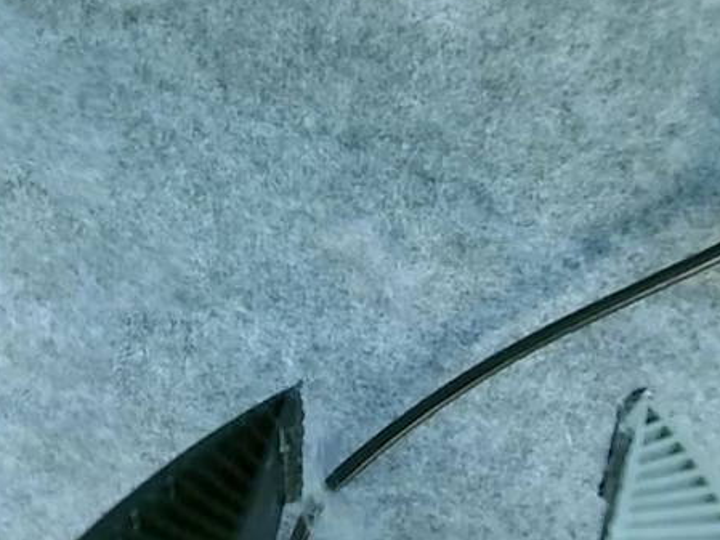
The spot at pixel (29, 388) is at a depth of 18.7 cm.
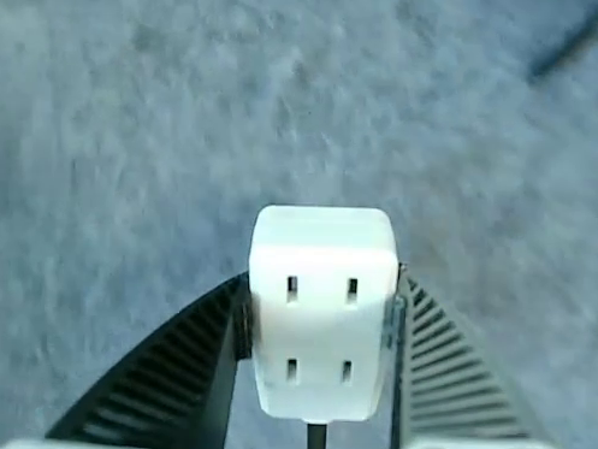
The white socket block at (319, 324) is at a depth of 12.1 cm.
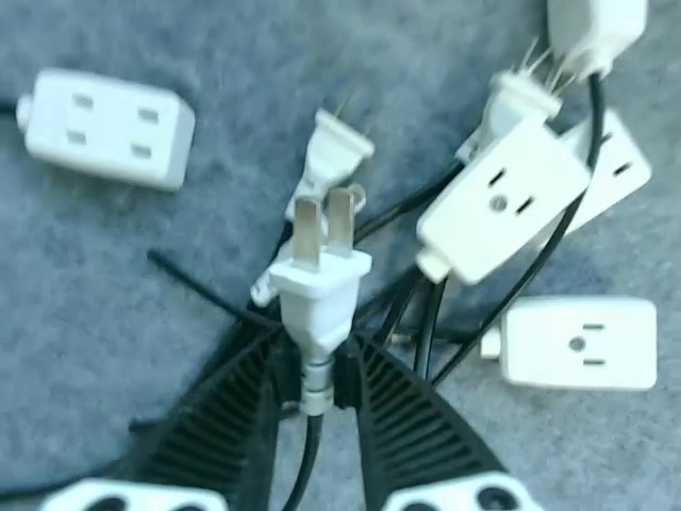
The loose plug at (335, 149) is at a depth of 16.8 cm.
